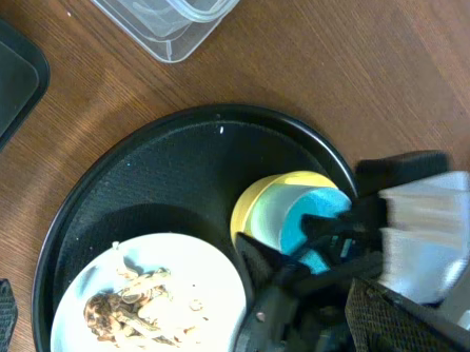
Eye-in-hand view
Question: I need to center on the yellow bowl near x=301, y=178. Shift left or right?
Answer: right

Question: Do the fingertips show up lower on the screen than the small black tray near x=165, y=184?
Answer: yes

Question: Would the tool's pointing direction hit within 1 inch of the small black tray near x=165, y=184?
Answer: no

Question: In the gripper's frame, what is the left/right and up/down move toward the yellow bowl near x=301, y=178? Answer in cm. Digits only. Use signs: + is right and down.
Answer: (10.5, 6.7)

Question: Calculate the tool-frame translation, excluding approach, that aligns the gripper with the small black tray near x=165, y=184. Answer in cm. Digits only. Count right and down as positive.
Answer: (-1.9, 7.8)

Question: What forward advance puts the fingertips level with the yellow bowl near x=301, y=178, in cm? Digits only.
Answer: 20.8

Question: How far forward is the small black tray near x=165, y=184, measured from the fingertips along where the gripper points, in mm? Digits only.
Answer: 216

